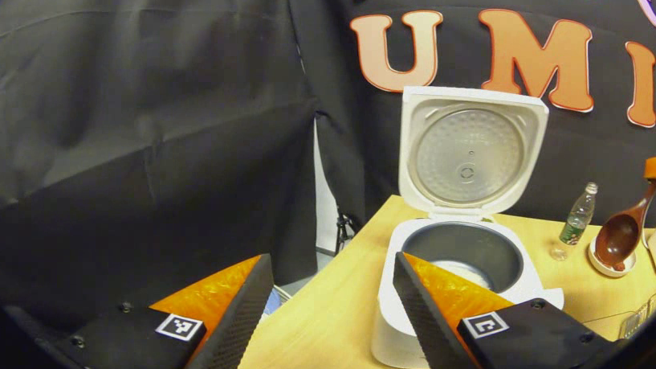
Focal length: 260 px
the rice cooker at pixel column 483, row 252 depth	16.4 inches.
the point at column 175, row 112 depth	21.9 inches.
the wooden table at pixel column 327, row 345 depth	15.0 inches.
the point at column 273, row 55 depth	32.8 inches.
